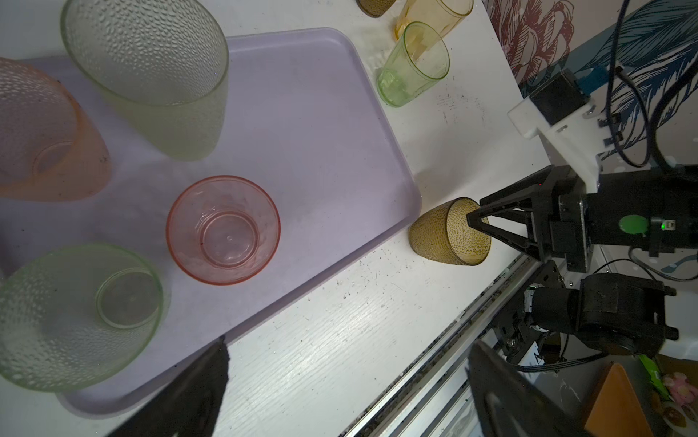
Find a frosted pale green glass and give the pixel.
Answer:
(151, 75)

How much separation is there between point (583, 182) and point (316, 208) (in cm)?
24.9

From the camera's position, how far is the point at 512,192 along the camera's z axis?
0.270m

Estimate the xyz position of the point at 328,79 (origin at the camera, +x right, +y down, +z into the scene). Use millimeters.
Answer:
(-25, -164, 324)

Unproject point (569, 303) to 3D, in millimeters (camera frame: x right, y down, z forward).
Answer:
(321, 123, 353)

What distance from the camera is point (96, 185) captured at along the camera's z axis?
0.193 m

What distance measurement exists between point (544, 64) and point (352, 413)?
706 mm

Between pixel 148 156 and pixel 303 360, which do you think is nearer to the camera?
pixel 148 156

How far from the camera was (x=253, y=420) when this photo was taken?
9.04 inches

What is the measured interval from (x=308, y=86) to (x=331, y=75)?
4.0cm

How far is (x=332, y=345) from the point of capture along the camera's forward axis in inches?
10.70

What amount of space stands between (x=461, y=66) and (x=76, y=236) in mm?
572

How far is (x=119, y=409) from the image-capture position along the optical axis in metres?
0.187

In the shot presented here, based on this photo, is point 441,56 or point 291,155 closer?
point 291,155

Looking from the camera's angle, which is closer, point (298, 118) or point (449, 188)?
point (298, 118)

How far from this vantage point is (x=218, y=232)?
23.8 cm

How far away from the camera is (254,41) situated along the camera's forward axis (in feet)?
0.943

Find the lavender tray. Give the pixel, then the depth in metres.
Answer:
[321, 132], 0.306 metres

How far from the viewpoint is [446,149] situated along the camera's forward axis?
401mm
